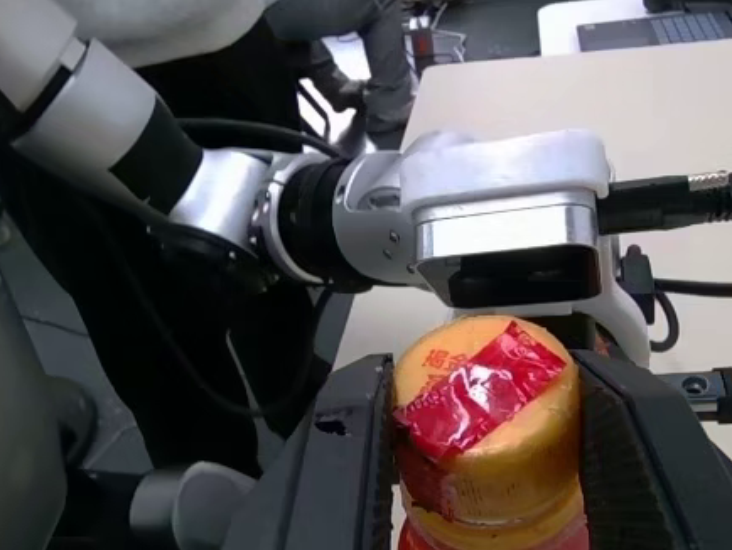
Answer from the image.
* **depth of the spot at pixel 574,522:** 95 millimetres.
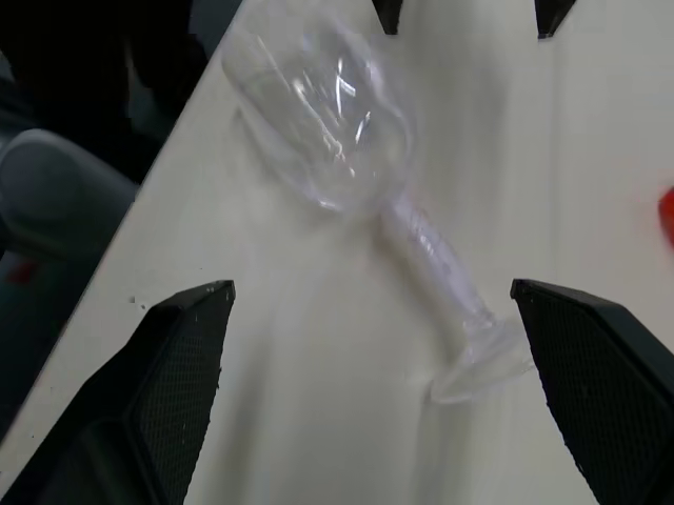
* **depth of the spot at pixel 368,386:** 188 millimetres.
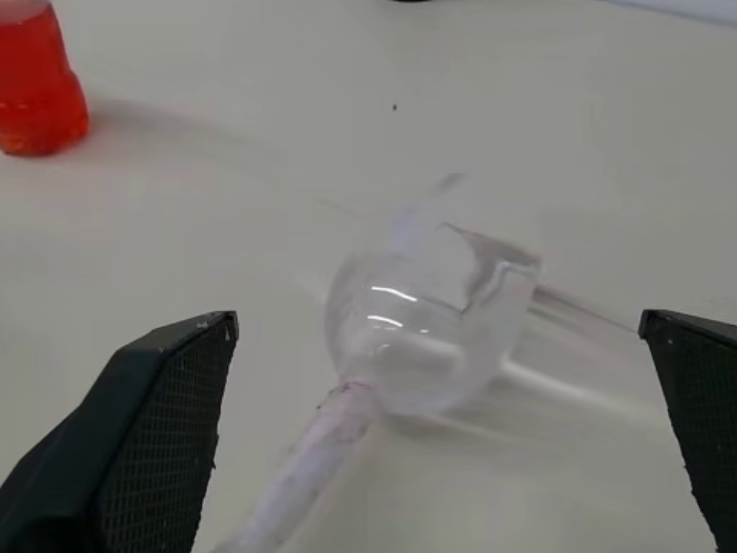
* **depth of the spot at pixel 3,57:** 333 millimetres.
